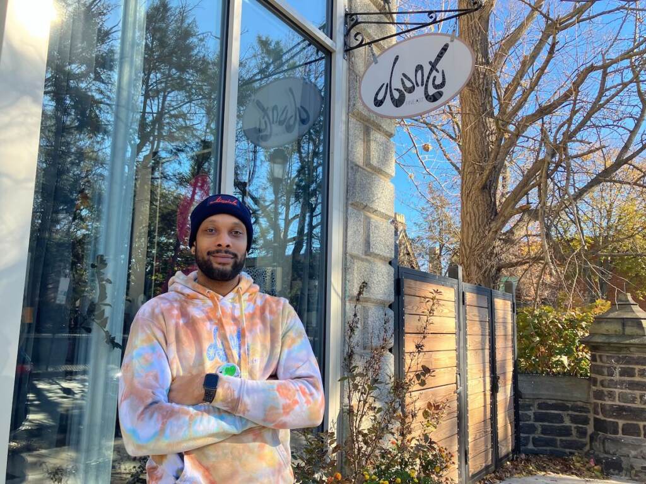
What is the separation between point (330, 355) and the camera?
12.5 feet

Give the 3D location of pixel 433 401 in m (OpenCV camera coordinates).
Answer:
(0.97, 1.41, 4.80)

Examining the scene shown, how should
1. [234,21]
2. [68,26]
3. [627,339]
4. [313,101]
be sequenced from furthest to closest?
[627,339], [313,101], [234,21], [68,26]

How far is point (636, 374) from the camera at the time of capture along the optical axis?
6.60 meters

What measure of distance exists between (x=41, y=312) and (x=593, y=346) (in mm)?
6690

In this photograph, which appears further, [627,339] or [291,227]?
[627,339]

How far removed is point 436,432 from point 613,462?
3.15 meters

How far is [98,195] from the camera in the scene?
245 centimetres

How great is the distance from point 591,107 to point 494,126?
68.7 inches

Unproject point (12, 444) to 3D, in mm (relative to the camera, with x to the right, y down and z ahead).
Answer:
(-1172, 765, 2061)

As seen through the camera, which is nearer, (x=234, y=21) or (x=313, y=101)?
(x=234, y=21)

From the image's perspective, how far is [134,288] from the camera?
2.57 m

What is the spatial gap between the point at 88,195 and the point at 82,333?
0.60 meters

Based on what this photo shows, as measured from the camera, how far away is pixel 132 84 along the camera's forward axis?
8.66 feet

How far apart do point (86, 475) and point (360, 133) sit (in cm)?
306

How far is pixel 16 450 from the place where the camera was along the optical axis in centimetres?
207

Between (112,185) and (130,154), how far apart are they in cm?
19

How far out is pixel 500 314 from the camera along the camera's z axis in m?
6.99

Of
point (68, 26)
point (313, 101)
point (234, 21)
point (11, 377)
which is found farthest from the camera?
point (313, 101)

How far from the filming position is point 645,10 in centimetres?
591

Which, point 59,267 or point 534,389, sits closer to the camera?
point 59,267

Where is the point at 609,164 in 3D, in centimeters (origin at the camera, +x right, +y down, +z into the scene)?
(525, -143, 1002)

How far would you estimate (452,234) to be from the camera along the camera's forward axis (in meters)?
16.1
